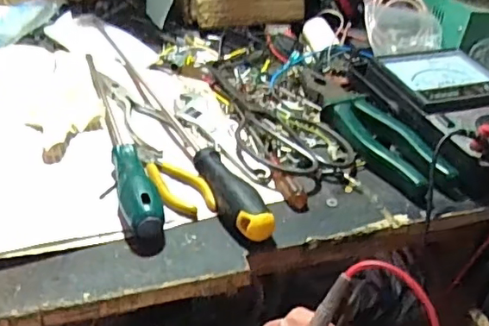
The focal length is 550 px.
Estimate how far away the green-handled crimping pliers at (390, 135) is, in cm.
50.9
